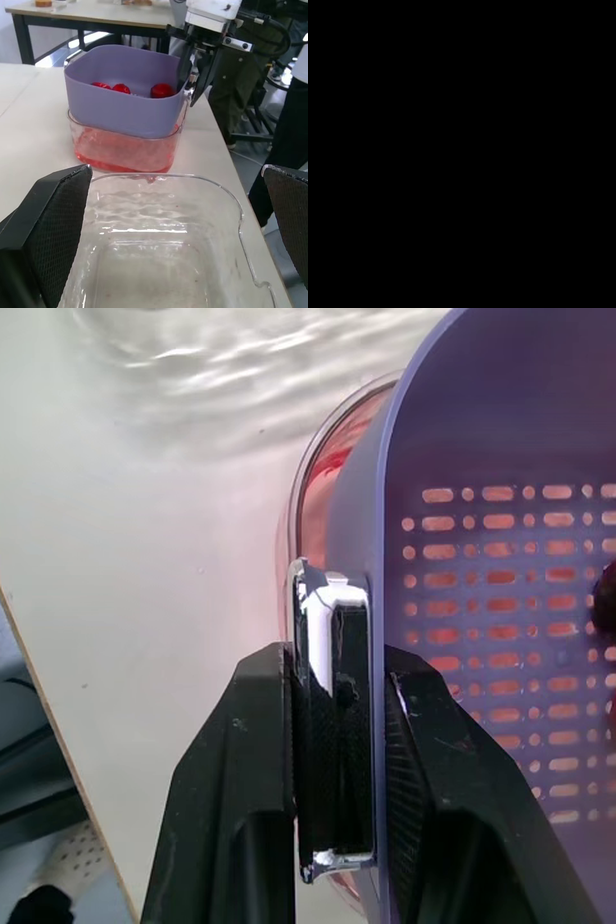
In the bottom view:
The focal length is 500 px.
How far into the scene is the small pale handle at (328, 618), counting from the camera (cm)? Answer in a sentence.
From the lens, the small pale handle at (328, 618) is about 7.2 cm away.
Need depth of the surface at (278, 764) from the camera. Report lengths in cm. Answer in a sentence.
The camera is separated from the surface at (278, 764) by 6.2 cm.
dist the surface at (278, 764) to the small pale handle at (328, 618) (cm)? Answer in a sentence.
Taking depth into account, the surface at (278, 764) and the small pale handle at (328, 618) are 2.1 cm apart.
